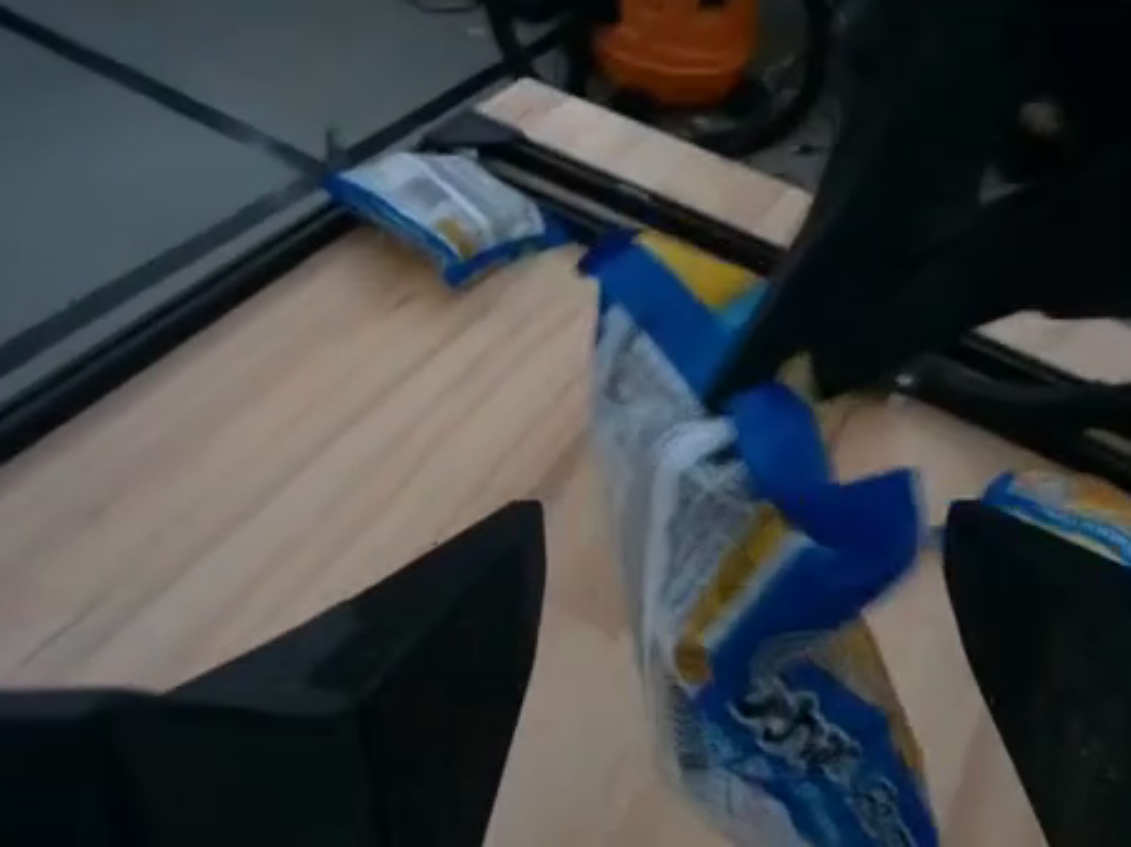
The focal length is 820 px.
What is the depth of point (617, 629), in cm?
43.1
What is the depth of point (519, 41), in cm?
241.2
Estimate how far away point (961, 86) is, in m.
0.129
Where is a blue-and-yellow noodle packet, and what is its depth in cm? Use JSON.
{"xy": [765, 546], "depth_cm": 12.8}
